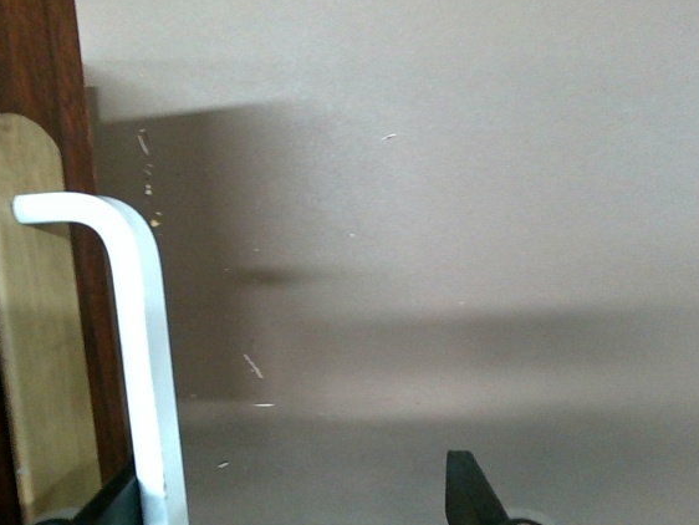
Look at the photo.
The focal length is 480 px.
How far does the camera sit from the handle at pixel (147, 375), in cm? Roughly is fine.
Maybe 12 centimetres.
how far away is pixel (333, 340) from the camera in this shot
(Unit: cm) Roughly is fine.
About 27 centimetres from the camera.
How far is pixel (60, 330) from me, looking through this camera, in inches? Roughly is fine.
5 inches from the camera.
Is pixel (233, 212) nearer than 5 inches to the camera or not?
no
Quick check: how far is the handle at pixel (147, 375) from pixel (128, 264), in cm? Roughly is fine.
The distance is about 3 centimetres.
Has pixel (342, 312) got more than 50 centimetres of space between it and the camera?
no
